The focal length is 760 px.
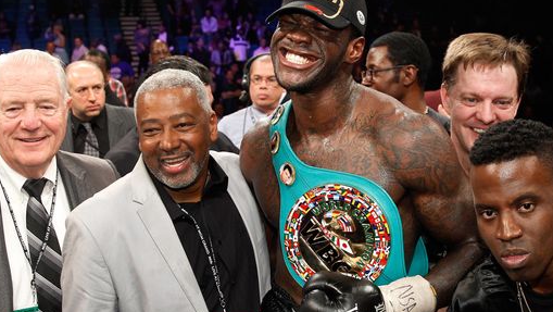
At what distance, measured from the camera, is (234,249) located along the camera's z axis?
7.27 ft

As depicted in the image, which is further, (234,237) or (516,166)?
(234,237)

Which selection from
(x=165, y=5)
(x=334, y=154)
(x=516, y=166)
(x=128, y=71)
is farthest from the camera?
(x=165, y=5)

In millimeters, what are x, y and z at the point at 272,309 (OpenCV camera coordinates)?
(-13, 465, 2300)

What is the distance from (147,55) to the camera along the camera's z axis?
47.1ft

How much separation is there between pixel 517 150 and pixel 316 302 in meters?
0.64

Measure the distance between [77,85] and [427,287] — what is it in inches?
122

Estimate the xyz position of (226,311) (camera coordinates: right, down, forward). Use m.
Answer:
(-0.14, 0.44, 2.16)

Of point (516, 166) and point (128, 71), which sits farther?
point (128, 71)

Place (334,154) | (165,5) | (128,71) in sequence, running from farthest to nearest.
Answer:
(165,5), (128,71), (334,154)

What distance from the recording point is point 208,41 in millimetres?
14998

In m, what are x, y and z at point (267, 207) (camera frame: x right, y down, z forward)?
(-0.03, 0.16, 2.35)

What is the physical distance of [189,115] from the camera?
2.15 metres

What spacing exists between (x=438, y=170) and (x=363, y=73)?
215 cm

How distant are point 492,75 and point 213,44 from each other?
11597mm

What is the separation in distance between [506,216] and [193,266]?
34.0 inches

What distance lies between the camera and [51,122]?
227 centimetres

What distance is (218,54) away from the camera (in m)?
13.3

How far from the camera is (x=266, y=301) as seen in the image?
2.31 m

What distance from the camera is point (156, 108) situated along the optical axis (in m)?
2.14

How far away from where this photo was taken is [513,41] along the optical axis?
2.70 metres

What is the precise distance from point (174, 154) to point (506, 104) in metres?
1.15
